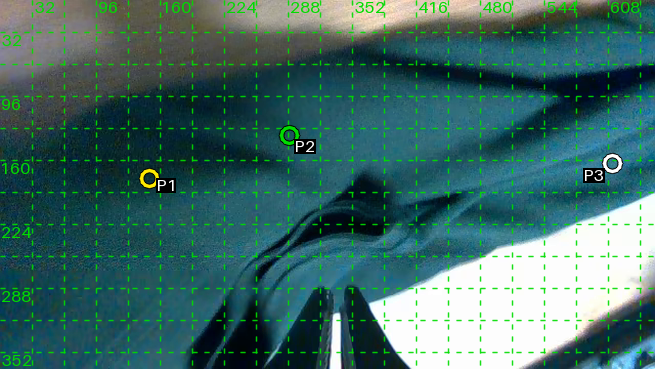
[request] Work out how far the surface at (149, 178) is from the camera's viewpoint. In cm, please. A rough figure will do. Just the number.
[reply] 15
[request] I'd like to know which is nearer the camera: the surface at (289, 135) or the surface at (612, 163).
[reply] surface at (289, 135)
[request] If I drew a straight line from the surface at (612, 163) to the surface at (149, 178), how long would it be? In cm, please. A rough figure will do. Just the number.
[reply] 31
